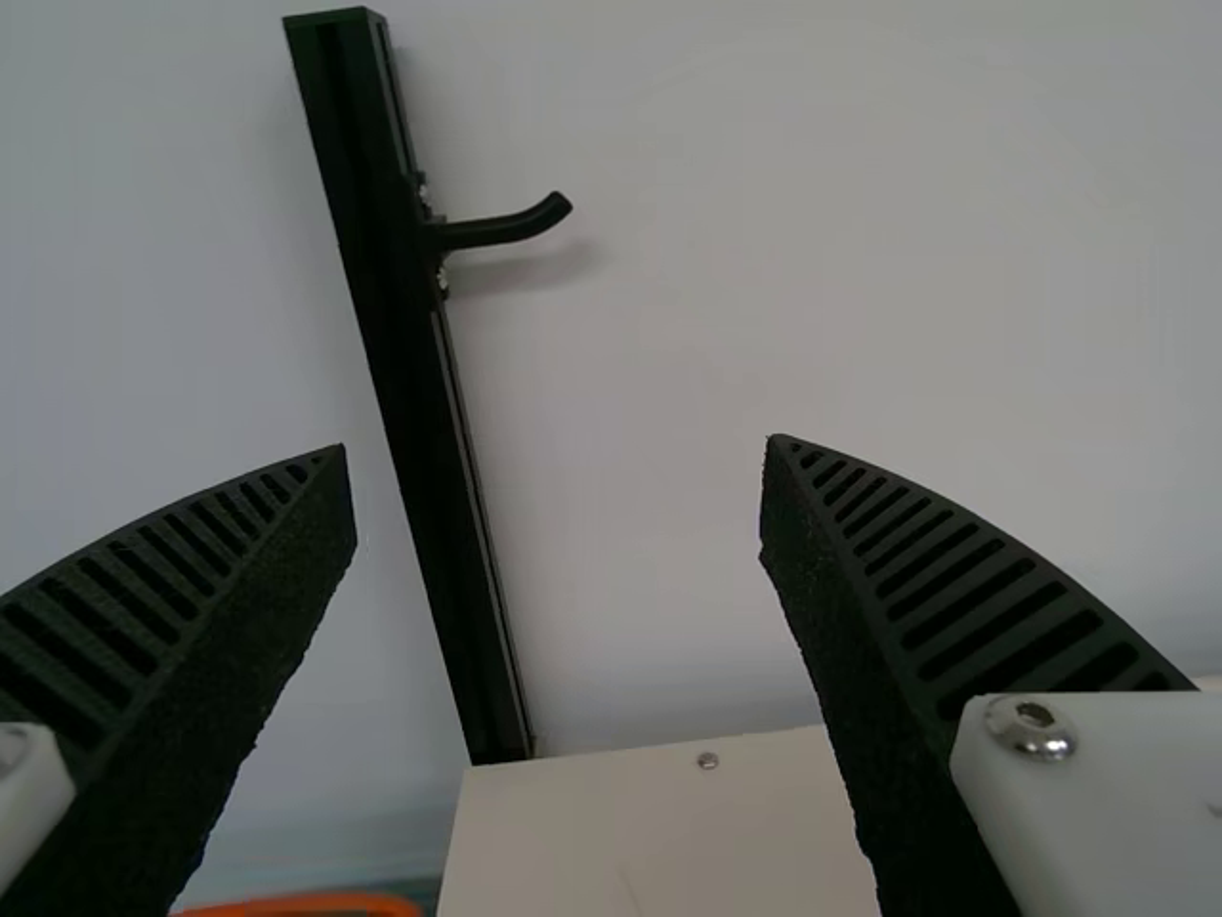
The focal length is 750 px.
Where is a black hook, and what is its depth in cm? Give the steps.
Pixel: (499, 230)
Endpoints: (433, 243), (572, 207)
Size in the image = √((572 − 433)² + (243 − 207)²) = 144 px
True size ≈ 7.9 cm
Distance from the camera = focal length × true size ÷ size in the image = 750 × 7.9 ÷ 144 = 41.1 cm
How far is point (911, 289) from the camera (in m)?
0.471
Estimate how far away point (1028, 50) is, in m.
0.421
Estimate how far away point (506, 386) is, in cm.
47.8
